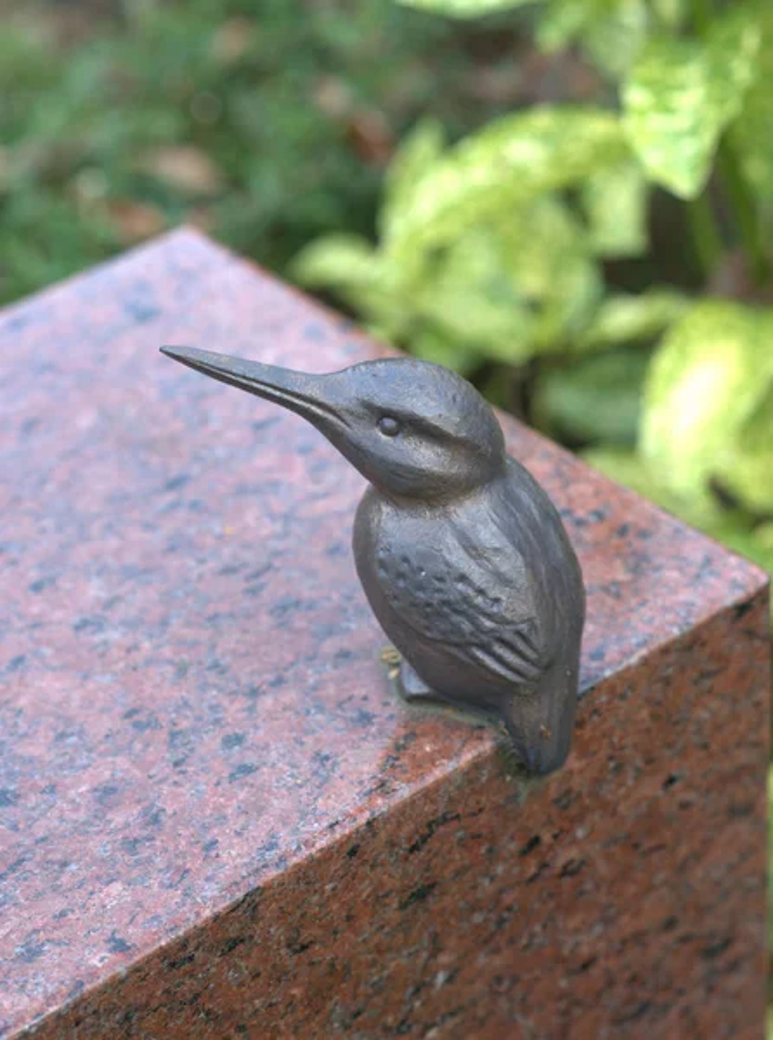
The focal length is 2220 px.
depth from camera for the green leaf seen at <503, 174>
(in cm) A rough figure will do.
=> 86 cm
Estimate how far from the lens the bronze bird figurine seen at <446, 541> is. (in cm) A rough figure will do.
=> 57 cm
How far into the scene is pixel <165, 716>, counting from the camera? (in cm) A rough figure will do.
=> 62 cm
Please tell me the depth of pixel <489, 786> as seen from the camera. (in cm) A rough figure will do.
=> 61 cm
